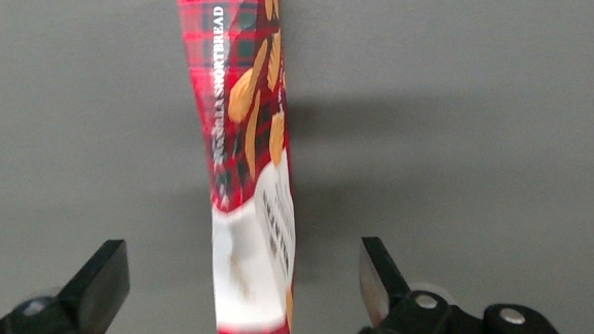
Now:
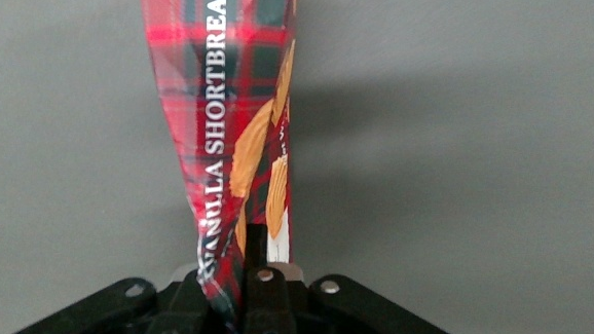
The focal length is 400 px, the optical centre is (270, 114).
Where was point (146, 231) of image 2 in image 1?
[158, 154]
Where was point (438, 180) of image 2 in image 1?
[393, 126]
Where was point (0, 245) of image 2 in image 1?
[38, 159]
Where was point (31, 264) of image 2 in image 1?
[62, 177]
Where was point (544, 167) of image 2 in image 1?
[476, 120]
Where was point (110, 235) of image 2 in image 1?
[128, 156]
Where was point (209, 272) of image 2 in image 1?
moved
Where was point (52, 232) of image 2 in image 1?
[82, 151]
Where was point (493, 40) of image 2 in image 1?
[441, 16]
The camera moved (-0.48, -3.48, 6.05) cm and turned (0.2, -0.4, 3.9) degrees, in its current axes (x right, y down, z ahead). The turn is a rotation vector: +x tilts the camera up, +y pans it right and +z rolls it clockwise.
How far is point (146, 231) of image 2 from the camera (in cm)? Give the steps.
Same point in image 1: (158, 154)
Lens distortion: small
Without the rotation = (158, 154) rotated by (-0.2, 0.4, -3.9) degrees = (164, 163)
Shift in y = 163 - 231 = -68 px
Pixels from centre = 163 - 114 = 49 px
Depth = (focal length · move down - pixels from centre · move ahead) / shift = (400 · (-3.48) - 49 · 6.05) / (-68) = (-1392 - 296.45) / (-68) = -1688.45 / (-68) = 24.8 cm
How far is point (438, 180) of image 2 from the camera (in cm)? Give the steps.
Same point in image 1: (393, 126)
Lens distortion: small
Without the rotation = (393, 126) rotated by (-0.2, 0.4, -3.9) degrees = (397, 119)
Shift in y = 119 - 180 = -61 px
Pixels from centre = 119 - 114 = 5 px
Depth = (focal length · move down - pixels from centre · move ahead) / shift = (400 · (-3.48) - 5 · 6.05) / (-61) = (-1392 - 30.25) / (-61) = -1422.25 / (-61) = 23.3 cm
